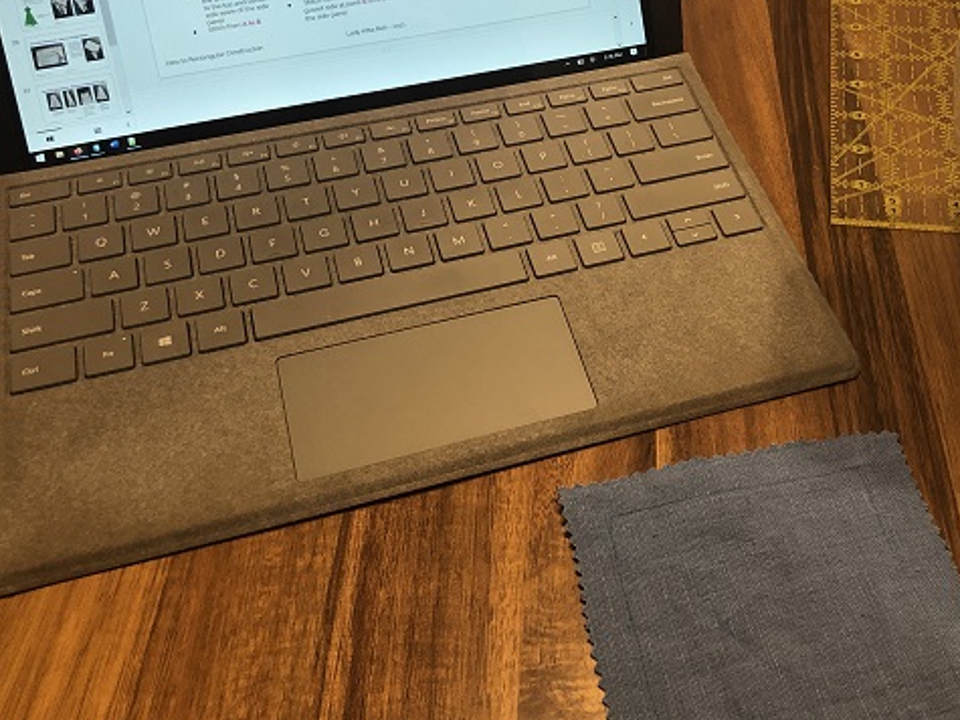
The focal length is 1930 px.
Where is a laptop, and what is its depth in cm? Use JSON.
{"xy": [320, 75], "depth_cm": 77.9}
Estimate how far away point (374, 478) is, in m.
0.67
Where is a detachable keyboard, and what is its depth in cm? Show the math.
Location: (358, 221)
Edges: (13, 294), (722, 154)
Span in pixels = √((722 - 13)² + (294 - 154)²) = 723 px
Real span ≈ 28.0 cm
Depth = focal length · real span / span in pixels = 1930 · 28.0 / 723 = 74.7 cm
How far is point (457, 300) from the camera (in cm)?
72.5
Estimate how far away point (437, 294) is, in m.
0.72
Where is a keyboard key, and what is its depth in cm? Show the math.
Location: (387, 294)
Edges: (253, 324), (522, 263)
Span in pixels = √((522 - 253)² + (324 - 263)²) = 276 px
Real span ≈ 10.3 cm
Depth = focal length · real span / span in pixels = 1930 · 10.3 / 276 = 72.0 cm
